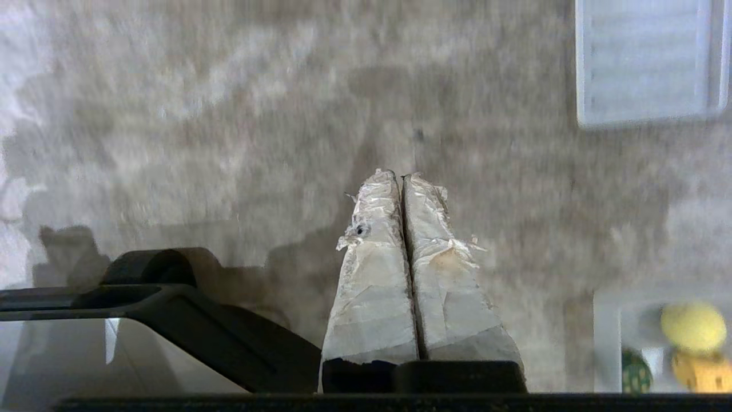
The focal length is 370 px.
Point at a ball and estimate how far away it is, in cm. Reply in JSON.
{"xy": [693, 328], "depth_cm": 47.0}
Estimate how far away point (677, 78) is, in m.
0.47
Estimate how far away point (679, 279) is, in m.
0.51
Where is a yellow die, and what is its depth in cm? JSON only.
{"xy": [703, 371], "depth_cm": 48.0}
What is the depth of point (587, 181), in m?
0.50
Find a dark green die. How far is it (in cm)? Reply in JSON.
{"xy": [636, 372], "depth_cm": 48.4}
